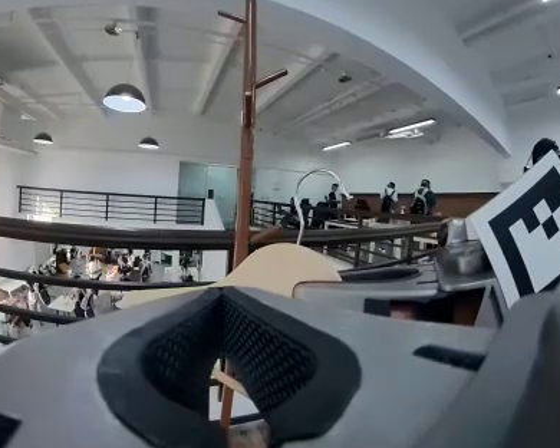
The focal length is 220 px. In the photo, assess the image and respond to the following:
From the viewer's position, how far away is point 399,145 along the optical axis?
610.7 cm

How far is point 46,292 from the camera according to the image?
151.75 inches

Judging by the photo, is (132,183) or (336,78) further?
(132,183)

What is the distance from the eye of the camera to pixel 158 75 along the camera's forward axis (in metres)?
3.573

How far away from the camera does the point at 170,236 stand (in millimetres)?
766

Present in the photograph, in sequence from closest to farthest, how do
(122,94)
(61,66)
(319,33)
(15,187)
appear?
(319,33) < (122,94) < (61,66) < (15,187)

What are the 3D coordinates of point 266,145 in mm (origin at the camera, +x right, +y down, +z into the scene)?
(-390, -2657, 7157)

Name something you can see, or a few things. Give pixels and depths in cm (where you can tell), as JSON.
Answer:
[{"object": "hanger", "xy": [286, 269]}, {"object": "rack pole", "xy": [246, 134], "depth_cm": 49.6}]

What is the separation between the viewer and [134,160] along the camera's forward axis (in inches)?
213.30

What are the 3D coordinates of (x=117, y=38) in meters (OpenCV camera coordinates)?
(-2.500, -3.037, 2.045)

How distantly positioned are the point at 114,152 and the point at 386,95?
25.076 ft

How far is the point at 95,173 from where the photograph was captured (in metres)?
4.843

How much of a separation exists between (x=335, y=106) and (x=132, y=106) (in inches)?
189.59

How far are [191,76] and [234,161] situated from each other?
11.403 feet

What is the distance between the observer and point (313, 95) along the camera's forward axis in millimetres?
4912

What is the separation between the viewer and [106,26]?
1.207m

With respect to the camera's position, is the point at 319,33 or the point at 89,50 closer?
the point at 319,33

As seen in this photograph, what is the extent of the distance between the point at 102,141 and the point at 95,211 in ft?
7.399
